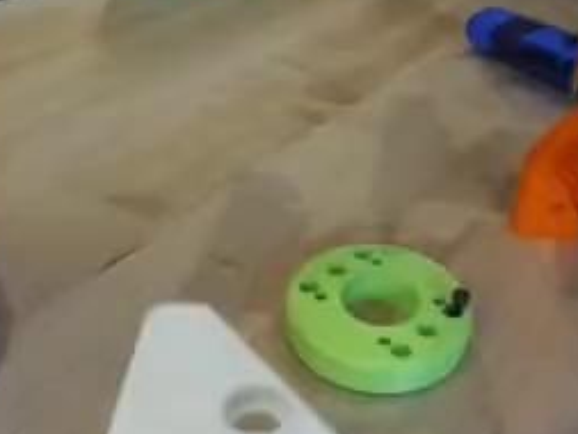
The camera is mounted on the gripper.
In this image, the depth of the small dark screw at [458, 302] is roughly 37.8 centimeters.
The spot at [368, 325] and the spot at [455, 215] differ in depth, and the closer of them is the spot at [368, 325].
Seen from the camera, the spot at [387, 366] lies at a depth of 35.5 centimeters.
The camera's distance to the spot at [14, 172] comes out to 49.2 centimeters.
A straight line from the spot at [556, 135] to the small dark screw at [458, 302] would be 11.5 centimeters long.
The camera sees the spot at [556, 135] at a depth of 42.8 centimeters.
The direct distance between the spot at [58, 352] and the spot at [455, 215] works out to 22.6 centimeters.
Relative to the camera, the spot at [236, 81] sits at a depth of 58.8 centimeters.
